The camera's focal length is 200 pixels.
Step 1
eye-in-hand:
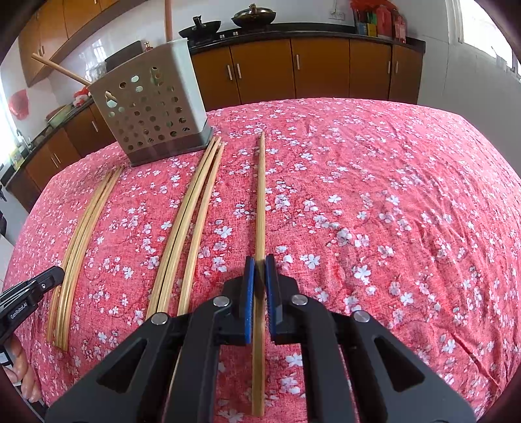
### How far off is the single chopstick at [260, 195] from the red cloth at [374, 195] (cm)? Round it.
Approx. 10 centimeters

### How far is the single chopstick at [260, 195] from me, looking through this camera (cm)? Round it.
Approx. 17 centimeters

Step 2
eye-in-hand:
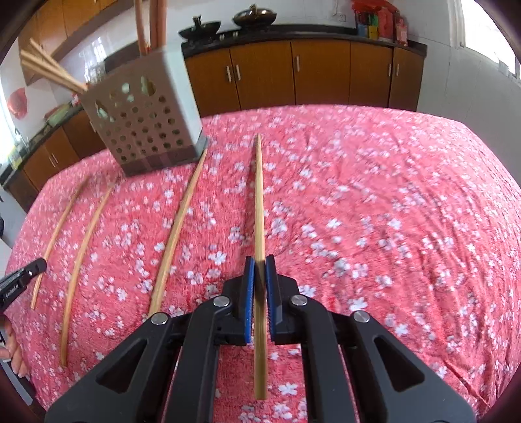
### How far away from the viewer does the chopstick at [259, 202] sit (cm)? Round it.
Approx. 17 centimeters

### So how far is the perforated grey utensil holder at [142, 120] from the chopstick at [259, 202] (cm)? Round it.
Approx. 16 centimeters

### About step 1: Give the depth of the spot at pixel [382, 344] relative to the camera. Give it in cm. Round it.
Approx. 5 centimeters

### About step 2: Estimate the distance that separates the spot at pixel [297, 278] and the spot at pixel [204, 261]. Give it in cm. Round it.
Approx. 7 centimeters

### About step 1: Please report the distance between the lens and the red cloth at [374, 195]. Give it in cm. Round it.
Approx. 15 centimeters

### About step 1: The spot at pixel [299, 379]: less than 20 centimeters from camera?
Yes

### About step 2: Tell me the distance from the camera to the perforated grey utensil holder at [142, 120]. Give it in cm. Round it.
Approx. 18 centimeters

